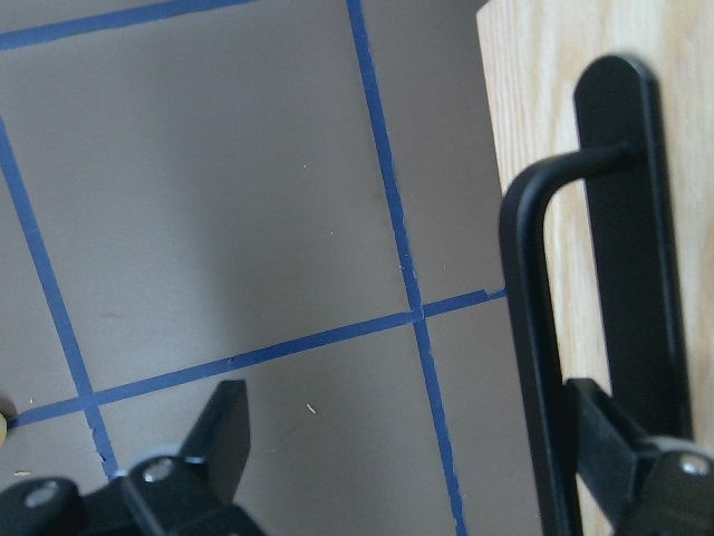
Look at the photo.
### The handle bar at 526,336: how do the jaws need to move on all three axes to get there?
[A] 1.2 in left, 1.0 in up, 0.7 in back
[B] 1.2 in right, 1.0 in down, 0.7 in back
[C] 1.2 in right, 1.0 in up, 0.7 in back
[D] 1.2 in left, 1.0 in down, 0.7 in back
C

